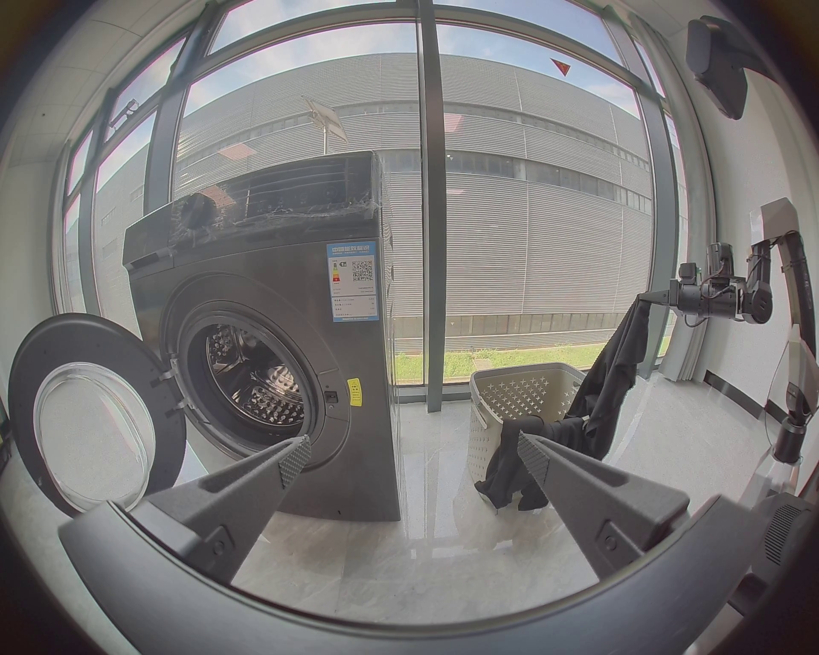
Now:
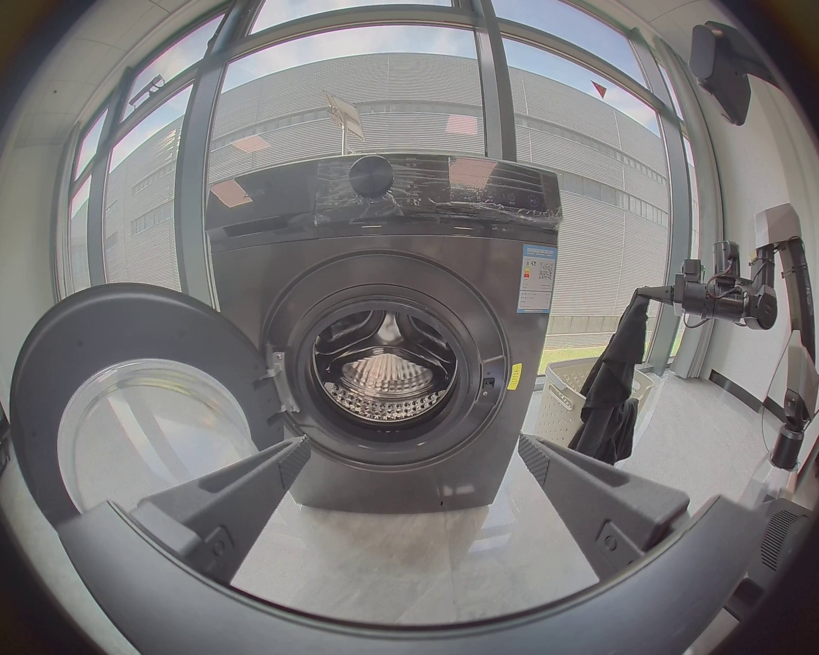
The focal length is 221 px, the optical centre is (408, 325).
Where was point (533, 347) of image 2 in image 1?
[372, 359]
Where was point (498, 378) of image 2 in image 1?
[340, 392]
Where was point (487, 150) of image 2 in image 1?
[419, 142]
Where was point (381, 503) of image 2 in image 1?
[287, 502]
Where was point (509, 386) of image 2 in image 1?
[353, 402]
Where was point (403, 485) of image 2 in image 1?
[296, 487]
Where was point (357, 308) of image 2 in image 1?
[206, 322]
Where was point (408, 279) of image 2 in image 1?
[232, 295]
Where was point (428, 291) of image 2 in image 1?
[249, 305]
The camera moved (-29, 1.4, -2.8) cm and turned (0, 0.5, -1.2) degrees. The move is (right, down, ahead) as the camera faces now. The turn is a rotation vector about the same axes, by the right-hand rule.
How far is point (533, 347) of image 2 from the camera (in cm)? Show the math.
In image 1: (372, 359)
Lens distortion: too large to triangulate
Depth by eye ≈ 36.5 cm
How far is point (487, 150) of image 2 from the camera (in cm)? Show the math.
In image 1: (419, 142)
Lens distortion: too large to triangulate
Depth by eye ≈ 77.8 cm
